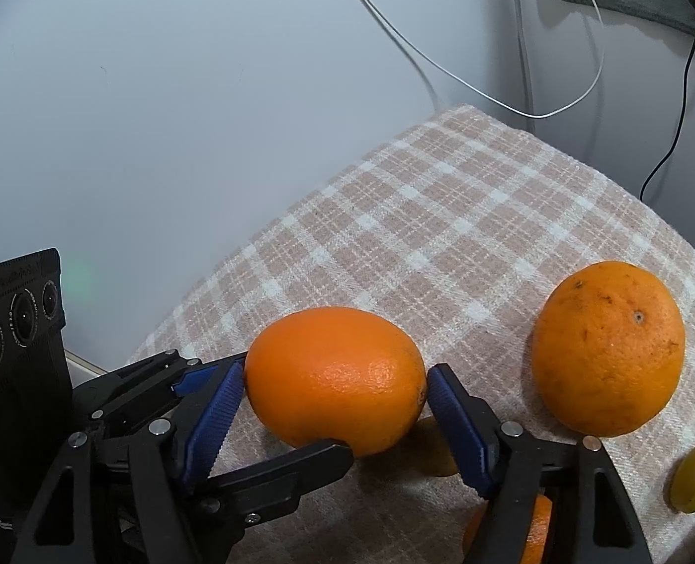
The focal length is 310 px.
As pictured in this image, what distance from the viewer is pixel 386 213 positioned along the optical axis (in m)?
0.207

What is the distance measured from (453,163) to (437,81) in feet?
0.370

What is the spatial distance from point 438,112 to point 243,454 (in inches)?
13.23

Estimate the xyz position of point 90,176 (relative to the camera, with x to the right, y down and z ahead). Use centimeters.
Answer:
(-17.1, -7.2, 14.2)

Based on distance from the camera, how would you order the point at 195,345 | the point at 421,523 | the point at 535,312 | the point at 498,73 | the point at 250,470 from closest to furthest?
the point at 250,470, the point at 421,523, the point at 535,312, the point at 195,345, the point at 498,73

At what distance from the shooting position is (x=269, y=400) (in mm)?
100

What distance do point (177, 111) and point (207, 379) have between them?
16.8 centimetres

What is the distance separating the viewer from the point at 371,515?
0.350 ft

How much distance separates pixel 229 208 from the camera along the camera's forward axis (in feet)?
0.721

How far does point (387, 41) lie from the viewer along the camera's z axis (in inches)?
7.79

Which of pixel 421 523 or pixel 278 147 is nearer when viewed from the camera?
pixel 421 523

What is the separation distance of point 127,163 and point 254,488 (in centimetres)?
20.3

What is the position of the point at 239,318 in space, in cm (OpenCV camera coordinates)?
(-7.2, 2.4, 19.6)

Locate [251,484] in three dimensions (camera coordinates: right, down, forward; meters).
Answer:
(-0.027, 0.059, 0.072)

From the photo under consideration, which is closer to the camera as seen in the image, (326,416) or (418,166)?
(326,416)

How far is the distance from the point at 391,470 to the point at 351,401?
5.7cm

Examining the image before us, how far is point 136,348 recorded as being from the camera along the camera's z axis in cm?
23.6

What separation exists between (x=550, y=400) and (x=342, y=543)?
0.355 feet

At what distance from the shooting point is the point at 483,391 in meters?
0.125

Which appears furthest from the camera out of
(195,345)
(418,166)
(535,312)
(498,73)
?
(498,73)

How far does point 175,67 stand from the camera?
0.445 feet

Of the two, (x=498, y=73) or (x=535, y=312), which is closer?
(x=535, y=312)

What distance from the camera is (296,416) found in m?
0.096
